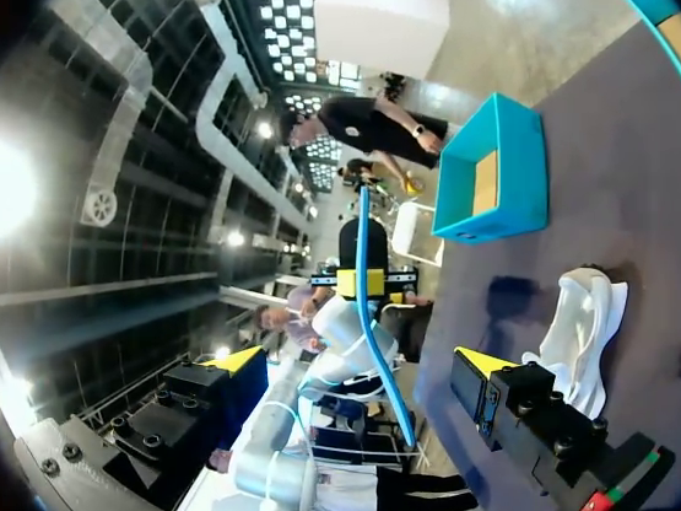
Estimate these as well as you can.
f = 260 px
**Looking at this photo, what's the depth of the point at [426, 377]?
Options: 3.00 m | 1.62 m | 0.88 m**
0.88 m

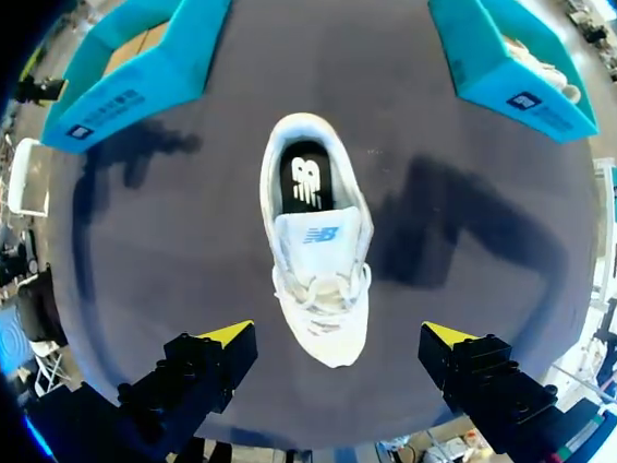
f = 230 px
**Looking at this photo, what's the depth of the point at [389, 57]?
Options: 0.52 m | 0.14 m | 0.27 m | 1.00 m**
0.27 m

